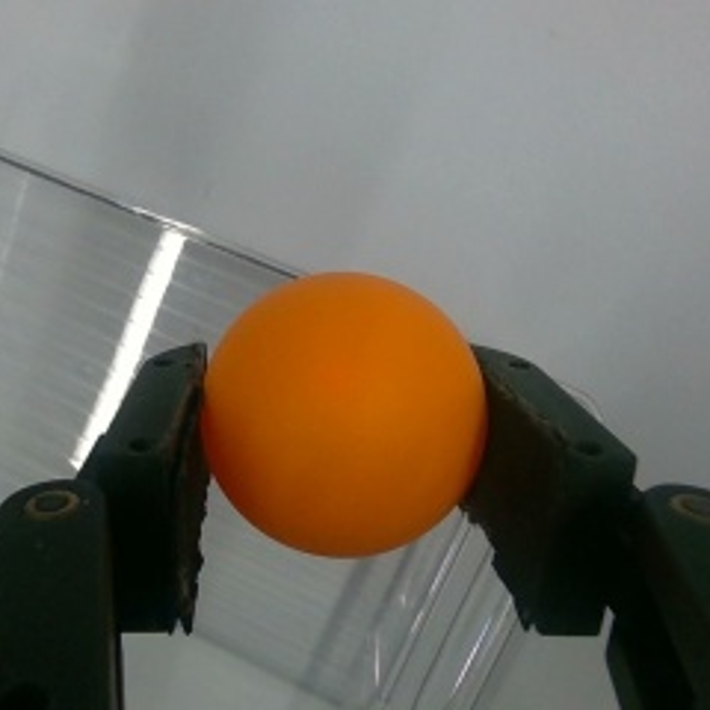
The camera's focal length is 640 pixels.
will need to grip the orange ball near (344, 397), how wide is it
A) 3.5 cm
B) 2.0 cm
A)
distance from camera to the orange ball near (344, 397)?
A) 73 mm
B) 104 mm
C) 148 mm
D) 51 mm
A)
